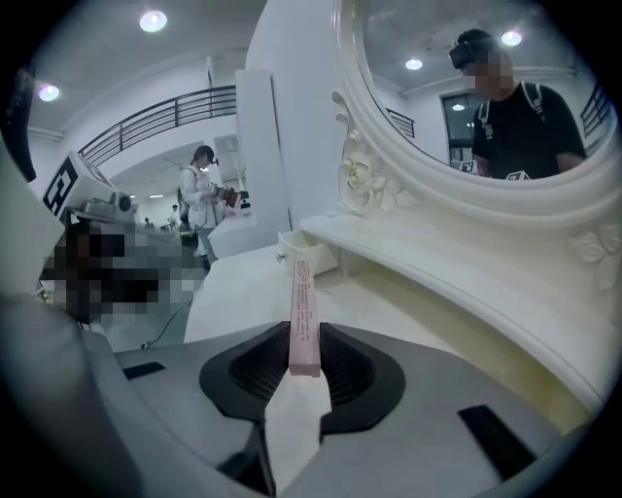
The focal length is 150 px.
So is pixel [259, 234] further from the camera than 50 centimetres, would you say?
yes

Let me know how far beyond pixel [434, 209] pixel [399, 185] sits along the viewing direction. Round it. Don't use digits.
five centimetres

Check whether the distance from the camera to pixel [288, 217] is below 50 centimetres.
no

How do pixel [307, 290] and pixel [195, 155] compare, which is closer to the camera?
pixel [307, 290]

